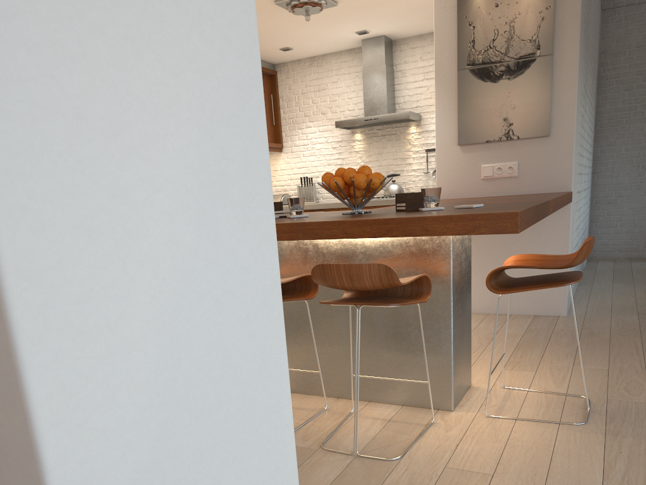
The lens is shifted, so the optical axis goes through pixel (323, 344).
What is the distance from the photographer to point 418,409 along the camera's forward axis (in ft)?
8.62

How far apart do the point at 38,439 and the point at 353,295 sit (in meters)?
1.98

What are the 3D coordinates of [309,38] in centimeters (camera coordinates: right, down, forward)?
(-16, -363, 652)

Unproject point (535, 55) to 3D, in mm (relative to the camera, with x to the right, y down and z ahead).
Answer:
(1478, -2011, 3819)

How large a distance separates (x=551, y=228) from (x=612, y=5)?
4.00m

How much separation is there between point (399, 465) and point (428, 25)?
236 inches

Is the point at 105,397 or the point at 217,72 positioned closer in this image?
the point at 105,397

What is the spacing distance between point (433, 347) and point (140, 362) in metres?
2.05

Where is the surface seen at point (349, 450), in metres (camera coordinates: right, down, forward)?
(0.11, 0.43, 2.26)

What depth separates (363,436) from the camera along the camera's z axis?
7.80ft

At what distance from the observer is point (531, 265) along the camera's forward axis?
2.41 meters

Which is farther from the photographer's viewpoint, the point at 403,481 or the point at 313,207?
the point at 313,207

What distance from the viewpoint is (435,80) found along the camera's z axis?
4183 mm

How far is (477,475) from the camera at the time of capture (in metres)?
1.99

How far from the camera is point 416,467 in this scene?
209 centimetres

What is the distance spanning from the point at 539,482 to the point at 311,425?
1.02 m

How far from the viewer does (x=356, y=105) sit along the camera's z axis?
23.8 feet

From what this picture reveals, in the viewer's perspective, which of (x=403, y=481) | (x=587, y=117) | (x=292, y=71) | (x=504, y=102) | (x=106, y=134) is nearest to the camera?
(x=106, y=134)

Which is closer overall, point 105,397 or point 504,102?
point 105,397

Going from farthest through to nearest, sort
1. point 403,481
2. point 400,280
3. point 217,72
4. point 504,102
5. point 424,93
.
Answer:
point 424,93
point 504,102
point 400,280
point 403,481
point 217,72

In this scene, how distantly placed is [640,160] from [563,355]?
4.57 metres

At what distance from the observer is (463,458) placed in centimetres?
212

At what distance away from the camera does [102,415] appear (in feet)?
1.88
